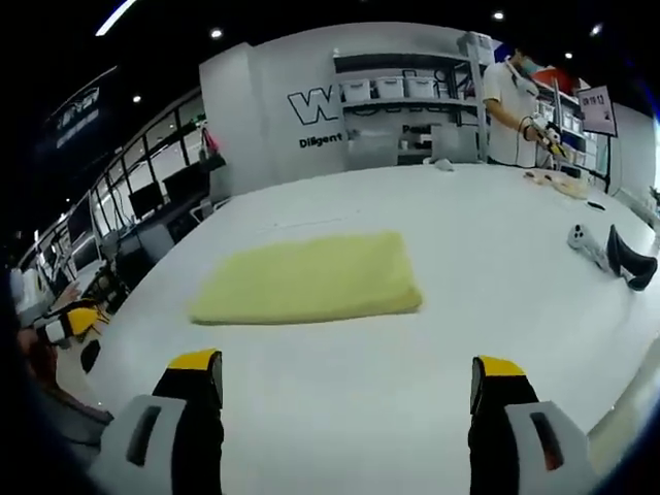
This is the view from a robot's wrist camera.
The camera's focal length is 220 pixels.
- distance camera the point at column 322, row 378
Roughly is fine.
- 20 centimetres
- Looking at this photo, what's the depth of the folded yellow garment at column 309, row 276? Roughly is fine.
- 34 centimetres
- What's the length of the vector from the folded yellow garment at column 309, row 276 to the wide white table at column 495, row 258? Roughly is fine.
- 32 centimetres
